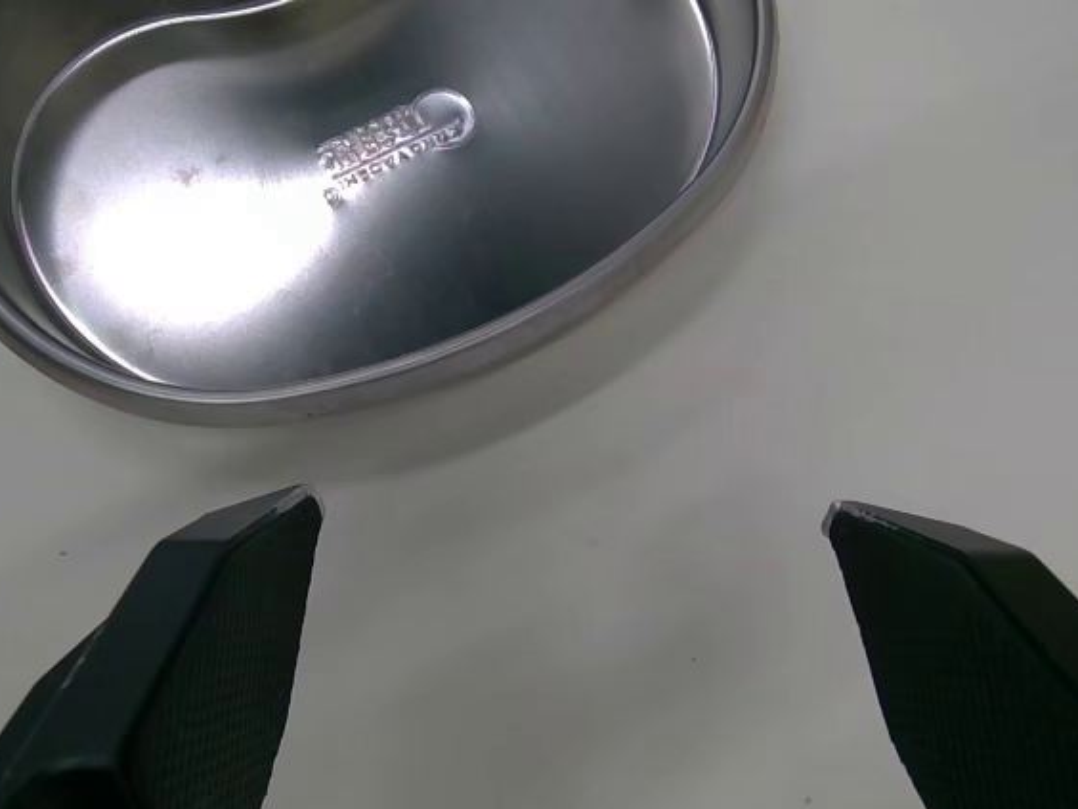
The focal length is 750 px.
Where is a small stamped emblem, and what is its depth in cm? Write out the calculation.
Location: (438, 123)
Edges: (325, 174), (470, 106)
Apparent size = √((470 − 325)² + (174 − 106)²) = 160 px
Actual size ≈ 3.7 cm
Depth = focal length × actual size ÷ apparent size = 750 × 3.7 ÷ 160 = 17.3 cm
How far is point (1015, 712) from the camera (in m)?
0.066
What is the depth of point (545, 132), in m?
0.170
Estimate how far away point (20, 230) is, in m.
0.156
